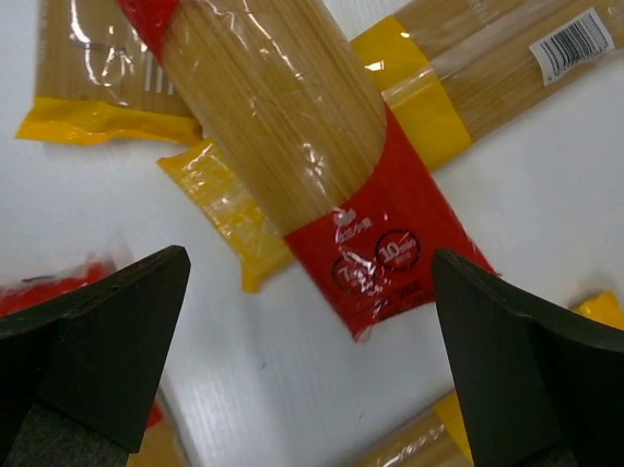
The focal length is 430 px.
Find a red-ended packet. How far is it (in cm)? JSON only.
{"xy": [235, 24], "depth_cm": 18.1}
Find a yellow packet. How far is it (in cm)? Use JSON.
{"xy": [104, 90], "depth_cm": 21.6}
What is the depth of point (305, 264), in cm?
21.0
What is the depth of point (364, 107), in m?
0.190
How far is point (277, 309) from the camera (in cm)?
26.3
